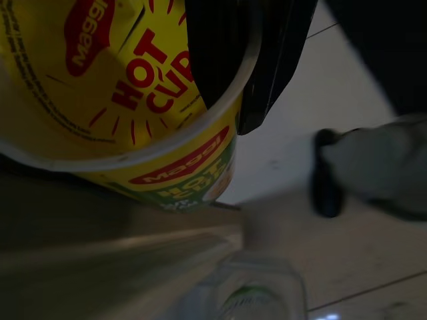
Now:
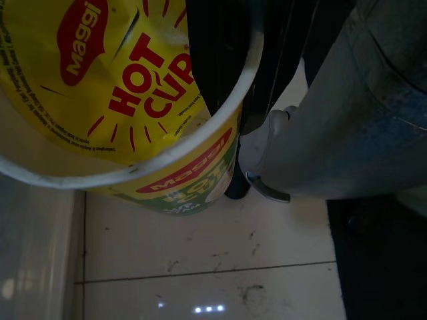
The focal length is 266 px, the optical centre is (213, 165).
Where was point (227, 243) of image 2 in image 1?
[345, 265]
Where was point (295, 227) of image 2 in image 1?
[414, 228]
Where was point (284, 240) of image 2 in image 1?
[407, 245]
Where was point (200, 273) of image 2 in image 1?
[328, 303]
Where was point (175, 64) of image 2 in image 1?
moved
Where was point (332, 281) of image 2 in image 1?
out of view
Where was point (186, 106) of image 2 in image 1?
moved
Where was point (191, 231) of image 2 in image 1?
[302, 263]
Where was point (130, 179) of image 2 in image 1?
on the gripper
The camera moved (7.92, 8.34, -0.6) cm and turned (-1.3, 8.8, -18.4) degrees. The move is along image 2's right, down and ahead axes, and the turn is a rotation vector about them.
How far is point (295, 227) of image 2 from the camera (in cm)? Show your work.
Match in image 1: (414, 228)
Lens distortion: small
Corrected for the turn = (414, 228) rotated by (1.3, -8.8, 18.4) degrees = (330, 265)
Disparity in y = 265 - 227 = 38 px
Pixels from centre = 265 - 165 = 100 px
Depth = (focal length * move down - pixels from centre * move ahead) / disparity = (266 * 8.34 - 100 * (-0.6)) / 38 = (2218.44 - (-60)) / 38 = 2278.44 / 38 = 60.0 cm
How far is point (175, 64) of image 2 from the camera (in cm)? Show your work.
Match in image 1: it moved, so can't triangulate
Depth by eye ~ 11.7 cm
